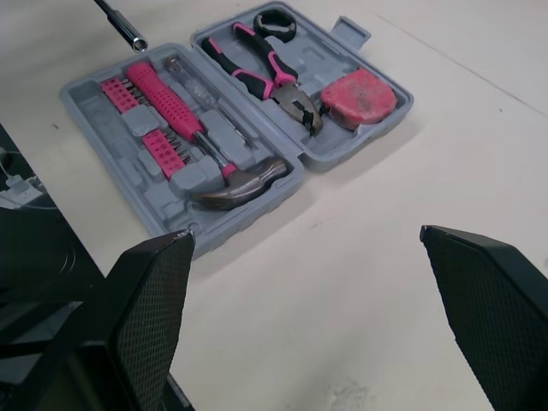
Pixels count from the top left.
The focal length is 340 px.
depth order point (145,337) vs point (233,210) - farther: point (233,210)
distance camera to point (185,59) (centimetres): 32
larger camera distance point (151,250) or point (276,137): point (276,137)
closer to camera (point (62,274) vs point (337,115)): point (337,115)
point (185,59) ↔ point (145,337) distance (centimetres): 31
